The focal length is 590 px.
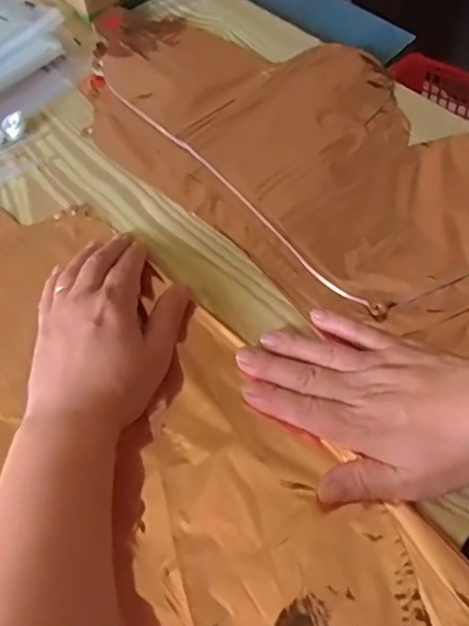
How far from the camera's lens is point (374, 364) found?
14.27 inches

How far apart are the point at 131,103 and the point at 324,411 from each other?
1.061 ft

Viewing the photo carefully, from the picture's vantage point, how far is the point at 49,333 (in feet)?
1.231

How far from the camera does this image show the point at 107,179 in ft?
1.578

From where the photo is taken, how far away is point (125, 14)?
572 mm

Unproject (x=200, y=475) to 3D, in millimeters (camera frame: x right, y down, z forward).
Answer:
(-19, 94, 360)

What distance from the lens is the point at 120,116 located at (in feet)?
1.681

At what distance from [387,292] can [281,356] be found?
0.092m

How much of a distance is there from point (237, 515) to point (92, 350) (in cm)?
12.6

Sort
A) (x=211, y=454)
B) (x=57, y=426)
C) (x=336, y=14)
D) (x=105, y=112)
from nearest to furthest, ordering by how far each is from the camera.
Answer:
(x=57, y=426) → (x=211, y=454) → (x=105, y=112) → (x=336, y=14)

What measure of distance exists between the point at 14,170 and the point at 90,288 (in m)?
0.177

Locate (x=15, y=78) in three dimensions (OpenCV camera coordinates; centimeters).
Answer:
(-19.8, -21.3, 53.3)

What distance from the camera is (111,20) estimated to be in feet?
1.861

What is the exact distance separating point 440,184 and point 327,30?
24.5 cm

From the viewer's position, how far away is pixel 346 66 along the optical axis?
0.522 metres

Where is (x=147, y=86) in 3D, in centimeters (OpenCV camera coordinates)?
(-7.8, -20.2, 51.9)

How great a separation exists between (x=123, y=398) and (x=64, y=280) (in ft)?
0.326

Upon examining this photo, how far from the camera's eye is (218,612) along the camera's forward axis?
330 mm

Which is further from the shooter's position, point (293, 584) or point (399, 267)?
point (399, 267)

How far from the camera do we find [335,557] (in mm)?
339

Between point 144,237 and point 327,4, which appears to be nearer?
point 144,237

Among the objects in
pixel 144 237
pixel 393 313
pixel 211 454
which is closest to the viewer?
pixel 211 454
